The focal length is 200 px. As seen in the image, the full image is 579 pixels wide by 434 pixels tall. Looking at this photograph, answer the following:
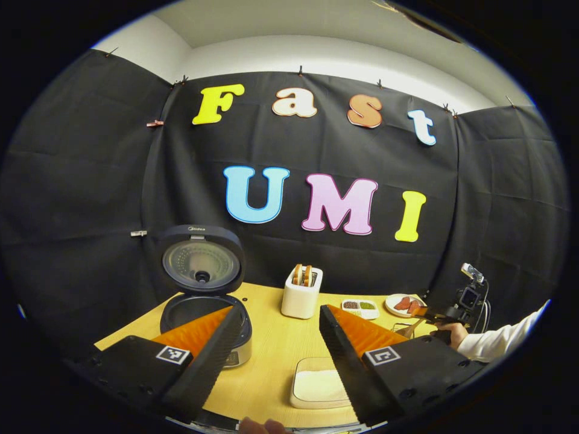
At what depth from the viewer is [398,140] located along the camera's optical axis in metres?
0.871

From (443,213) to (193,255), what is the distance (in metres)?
1.224

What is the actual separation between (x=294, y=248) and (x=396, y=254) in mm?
565

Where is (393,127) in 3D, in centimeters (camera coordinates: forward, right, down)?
(86.7, 58.2, -57.1)

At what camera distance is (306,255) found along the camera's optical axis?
979 millimetres

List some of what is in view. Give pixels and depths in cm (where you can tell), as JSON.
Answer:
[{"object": "white sleeve", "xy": [498, 343]}, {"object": "rice cooker", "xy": [204, 308], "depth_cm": 46.7}, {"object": "white square dish", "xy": [318, 386]}]

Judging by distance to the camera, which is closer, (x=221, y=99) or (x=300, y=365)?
(x=300, y=365)

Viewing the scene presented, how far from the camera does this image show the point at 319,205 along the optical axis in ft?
3.102

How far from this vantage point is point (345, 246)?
954 mm

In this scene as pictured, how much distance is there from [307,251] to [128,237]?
3.283 feet

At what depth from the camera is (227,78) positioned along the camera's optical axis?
0.920 metres

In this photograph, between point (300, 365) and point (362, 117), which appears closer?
point (300, 365)

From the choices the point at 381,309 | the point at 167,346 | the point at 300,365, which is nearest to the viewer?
the point at 167,346

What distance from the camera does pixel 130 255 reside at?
800 mm

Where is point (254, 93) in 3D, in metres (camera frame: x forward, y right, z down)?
(0.921, -0.201, -0.837)

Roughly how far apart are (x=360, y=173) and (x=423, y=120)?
62.6cm

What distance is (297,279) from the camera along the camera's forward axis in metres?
0.696

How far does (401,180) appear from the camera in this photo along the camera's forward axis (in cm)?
88.9
